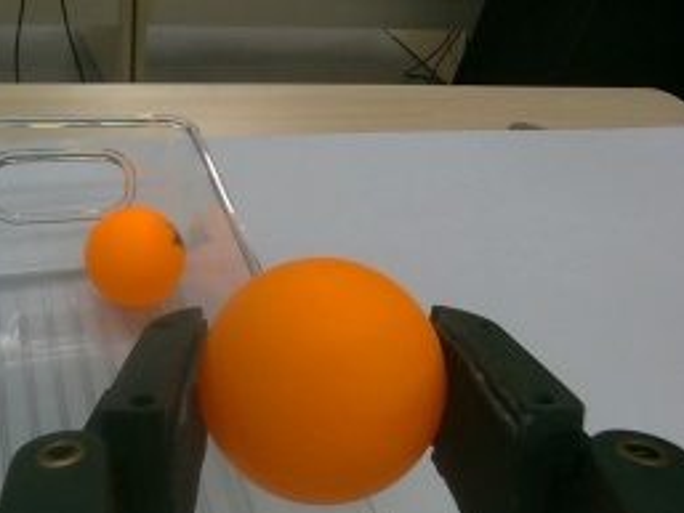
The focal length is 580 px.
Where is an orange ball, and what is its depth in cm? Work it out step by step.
Location: (134, 245)
Endpoints: (135, 208), (135, 307)
Size in pixels = 307 − 208 = 99 px
True size ≈ 3.9 cm
Distance = focal length × true size / size in pixels = 580 × 3.9 / 99 = 22.8 cm
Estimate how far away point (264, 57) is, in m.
1.891
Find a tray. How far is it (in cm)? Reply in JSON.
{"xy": [3, 341], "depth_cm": 22.6}
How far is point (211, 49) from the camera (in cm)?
184.3
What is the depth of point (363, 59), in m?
2.039
